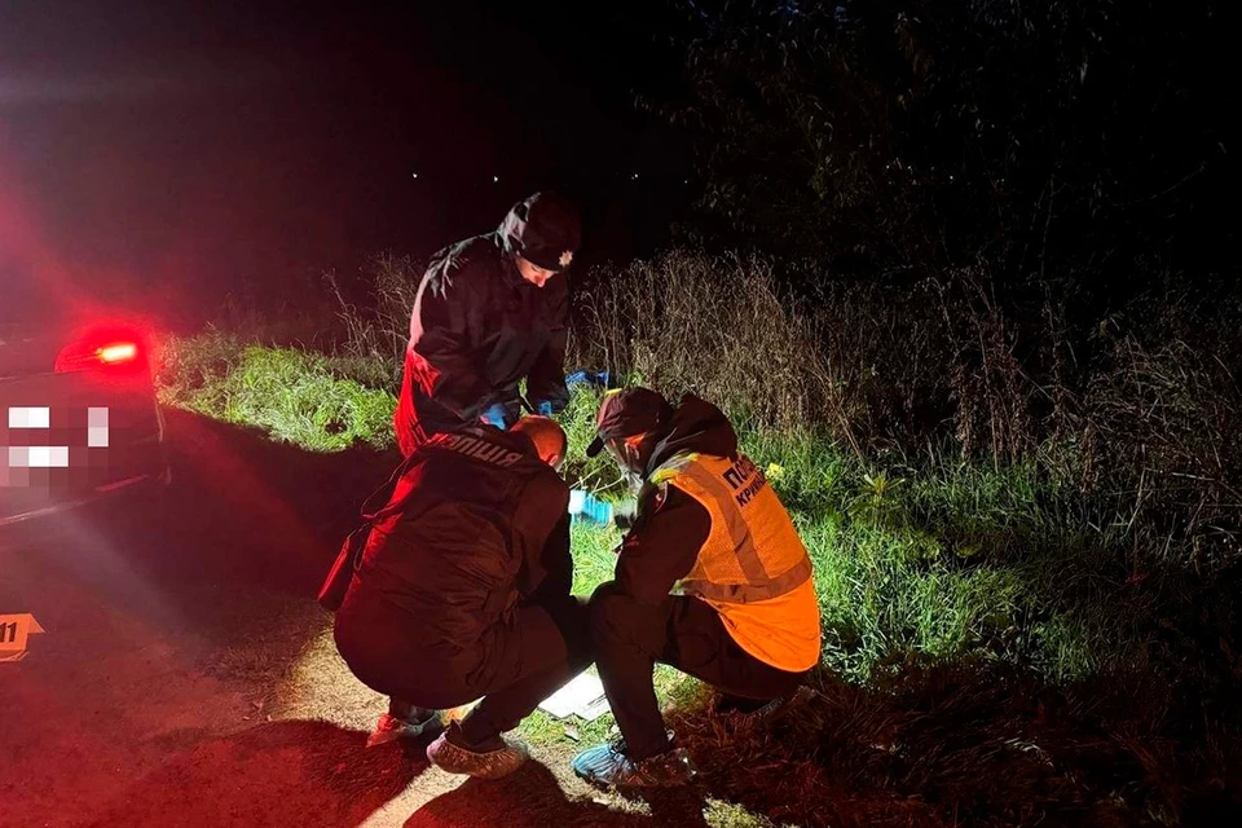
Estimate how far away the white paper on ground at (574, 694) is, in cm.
334.0
